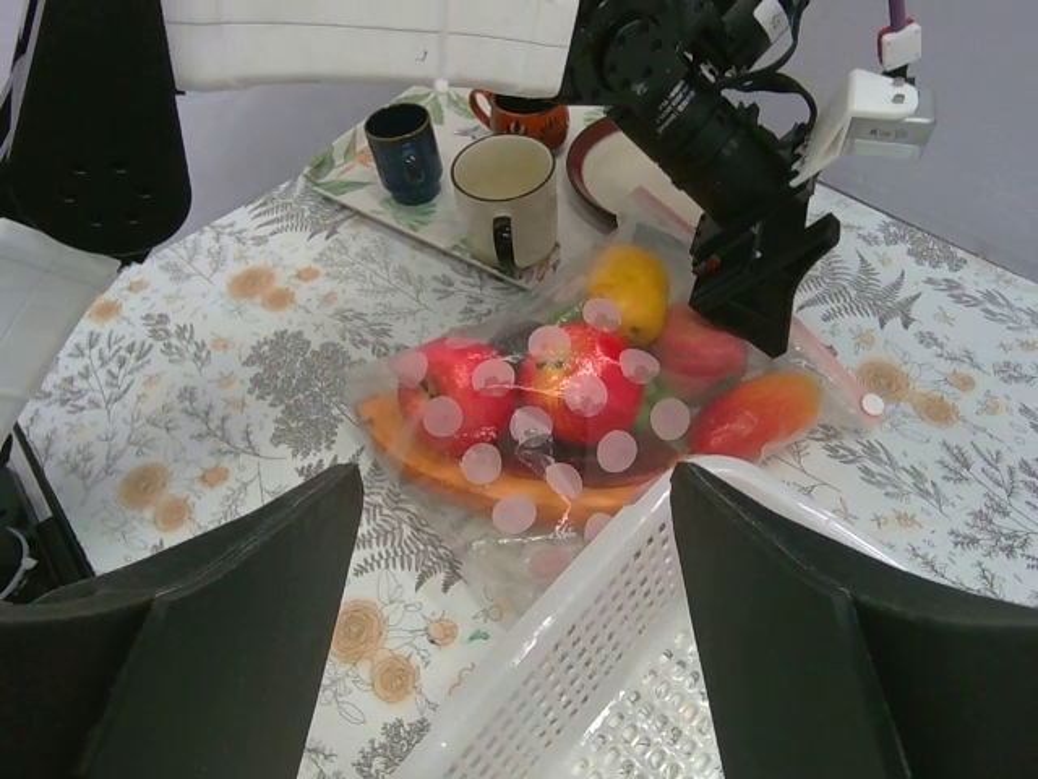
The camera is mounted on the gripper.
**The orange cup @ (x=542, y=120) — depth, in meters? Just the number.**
0.626

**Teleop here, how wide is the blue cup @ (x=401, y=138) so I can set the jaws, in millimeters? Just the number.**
61

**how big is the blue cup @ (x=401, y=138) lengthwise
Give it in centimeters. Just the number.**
9.4

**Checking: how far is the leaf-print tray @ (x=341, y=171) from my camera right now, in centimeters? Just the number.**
70.2

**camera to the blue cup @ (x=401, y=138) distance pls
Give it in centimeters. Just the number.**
58.2

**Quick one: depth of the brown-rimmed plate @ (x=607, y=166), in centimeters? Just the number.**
64.7

